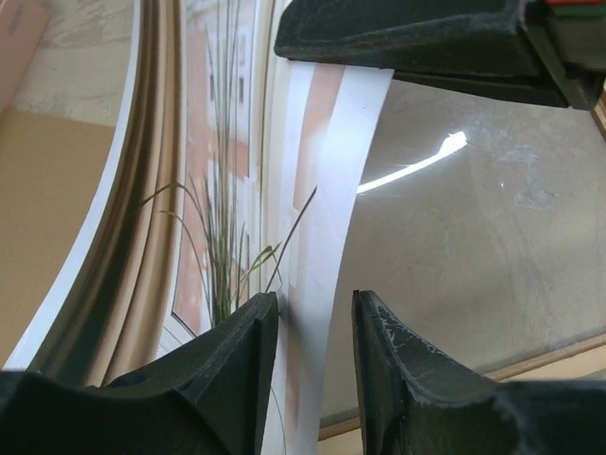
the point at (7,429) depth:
3 cm
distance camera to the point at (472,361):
29 cm
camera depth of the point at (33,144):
38 cm
